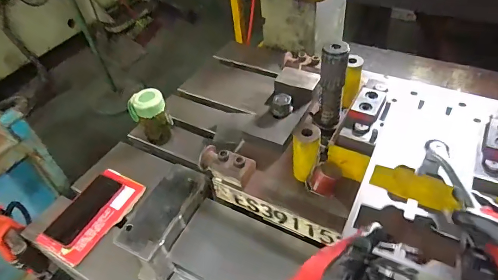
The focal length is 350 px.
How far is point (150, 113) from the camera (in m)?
0.802
